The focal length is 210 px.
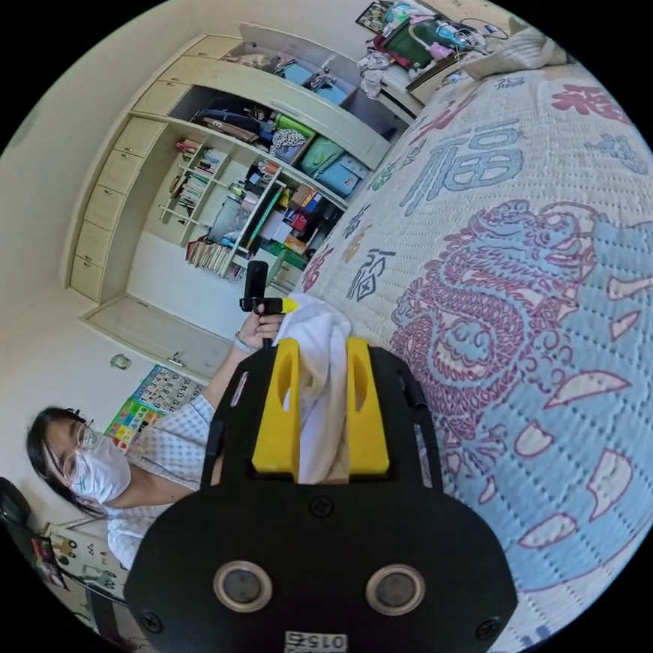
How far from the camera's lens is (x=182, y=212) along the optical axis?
80.15 inches

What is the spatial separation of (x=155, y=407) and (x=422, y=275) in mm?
2169

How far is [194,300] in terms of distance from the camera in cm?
255.9

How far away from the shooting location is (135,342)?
1.746 meters

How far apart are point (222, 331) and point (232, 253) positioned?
1313 mm

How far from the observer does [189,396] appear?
171.1 cm

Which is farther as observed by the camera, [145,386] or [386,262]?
[145,386]

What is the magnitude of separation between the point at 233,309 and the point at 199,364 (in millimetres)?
929

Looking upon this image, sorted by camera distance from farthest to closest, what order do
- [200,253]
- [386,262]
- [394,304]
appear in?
[200,253] → [386,262] → [394,304]

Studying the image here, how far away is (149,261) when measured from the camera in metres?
2.169

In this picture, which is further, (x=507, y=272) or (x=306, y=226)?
(x=306, y=226)

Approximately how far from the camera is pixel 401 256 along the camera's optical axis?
194mm

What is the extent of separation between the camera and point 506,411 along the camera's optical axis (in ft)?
0.219

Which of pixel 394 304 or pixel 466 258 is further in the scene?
pixel 394 304

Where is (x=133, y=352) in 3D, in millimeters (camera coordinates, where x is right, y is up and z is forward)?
(-2060, -237, 1668)

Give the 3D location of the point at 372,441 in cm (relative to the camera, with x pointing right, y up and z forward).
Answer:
(1.5, -3.8, 6.2)

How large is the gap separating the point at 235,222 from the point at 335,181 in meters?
1.160

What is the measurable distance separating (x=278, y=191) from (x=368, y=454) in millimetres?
2367

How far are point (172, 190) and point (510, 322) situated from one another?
3068mm

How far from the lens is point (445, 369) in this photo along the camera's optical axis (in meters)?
0.106

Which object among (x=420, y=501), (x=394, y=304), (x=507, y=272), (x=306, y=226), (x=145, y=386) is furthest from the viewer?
(x=306, y=226)

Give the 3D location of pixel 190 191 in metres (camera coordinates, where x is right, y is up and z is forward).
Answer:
(-1.591, 1.628, 1.898)

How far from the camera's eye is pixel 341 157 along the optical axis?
1.827 metres
